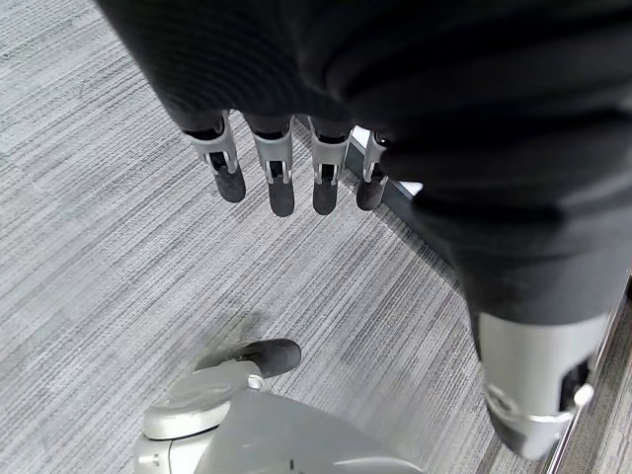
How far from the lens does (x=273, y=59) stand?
0.068 m

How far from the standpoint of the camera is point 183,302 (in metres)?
0.535

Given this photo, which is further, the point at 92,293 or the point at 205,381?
the point at 92,293

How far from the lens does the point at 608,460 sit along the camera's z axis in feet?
2.010

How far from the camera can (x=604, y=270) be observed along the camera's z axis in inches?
2.38

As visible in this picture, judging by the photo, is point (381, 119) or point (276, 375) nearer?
point (381, 119)

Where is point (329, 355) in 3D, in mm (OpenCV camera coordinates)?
(12, 186, 572)

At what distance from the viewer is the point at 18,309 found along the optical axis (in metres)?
0.476

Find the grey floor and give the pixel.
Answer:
(118, 248)

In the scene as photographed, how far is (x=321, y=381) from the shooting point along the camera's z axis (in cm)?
55.9

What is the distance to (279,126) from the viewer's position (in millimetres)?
134

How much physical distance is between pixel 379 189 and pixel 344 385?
477 mm

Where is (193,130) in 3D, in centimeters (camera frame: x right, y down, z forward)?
(-4.9, -4.6, 11.6)

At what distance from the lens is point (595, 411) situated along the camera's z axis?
2.059ft

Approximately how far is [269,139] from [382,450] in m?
0.156

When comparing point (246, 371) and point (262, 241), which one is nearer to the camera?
point (246, 371)

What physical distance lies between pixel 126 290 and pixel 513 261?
0.586 metres

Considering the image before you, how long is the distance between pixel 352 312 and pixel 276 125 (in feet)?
1.638
